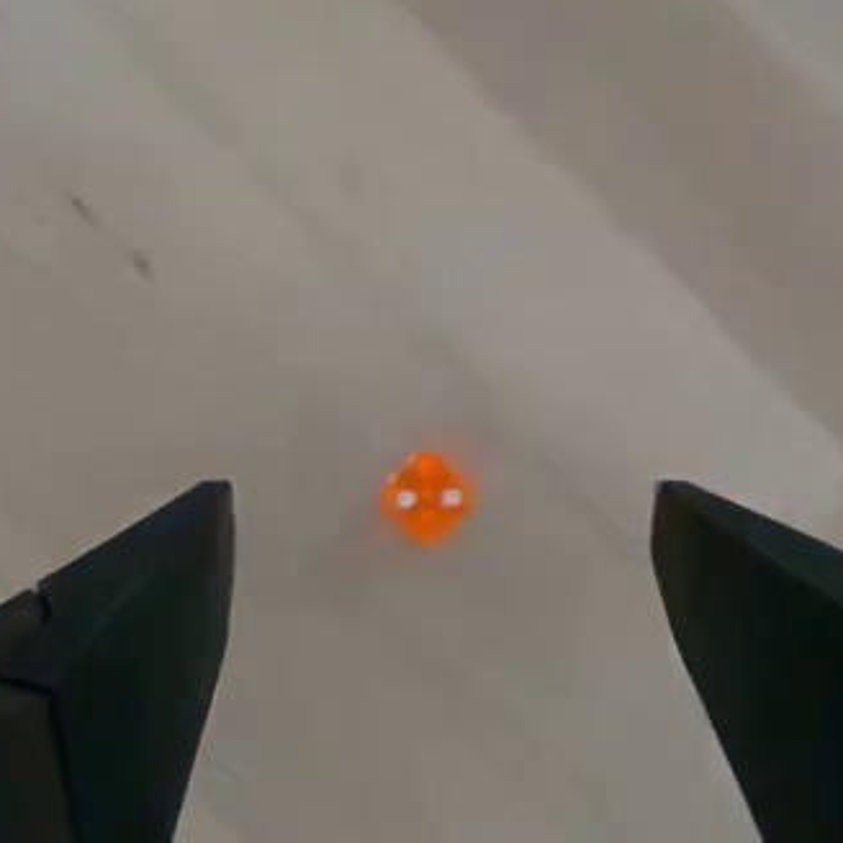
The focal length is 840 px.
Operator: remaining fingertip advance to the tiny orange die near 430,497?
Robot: 53 millimeters in the pointing direction.
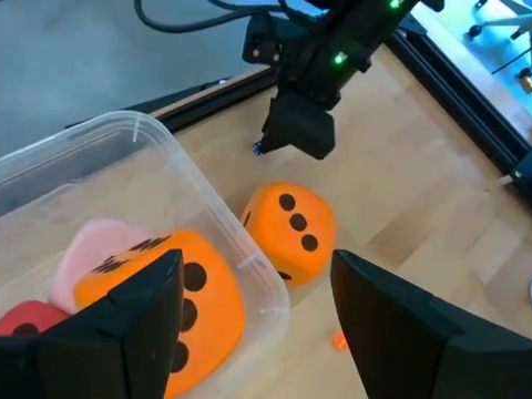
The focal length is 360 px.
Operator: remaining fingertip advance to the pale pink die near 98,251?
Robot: 146 millimeters in the pointing direction.
